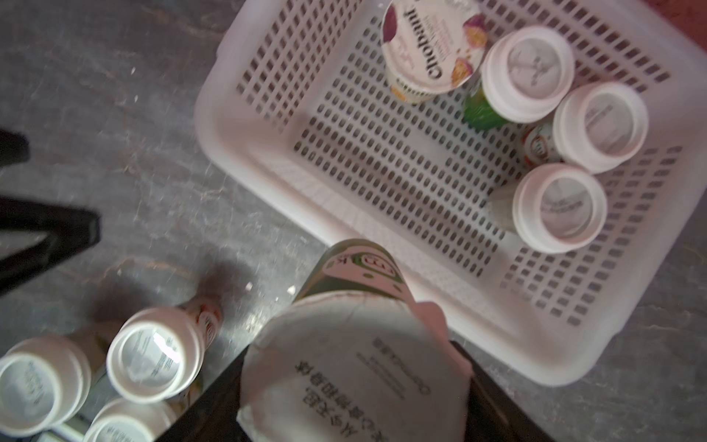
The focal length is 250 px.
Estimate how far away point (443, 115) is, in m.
0.28
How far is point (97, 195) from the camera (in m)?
0.28
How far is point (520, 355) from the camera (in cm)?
18.7
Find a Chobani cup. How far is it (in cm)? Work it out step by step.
Location: (432, 45)
Edges: (382, 51), (485, 51)
Size in pixels = 485 − 382 = 103 px
Actual size ≈ 9.3 cm
Depth = focal length × actual size / size in pixels = 250 × 9.3 / 103 = 22.6 cm
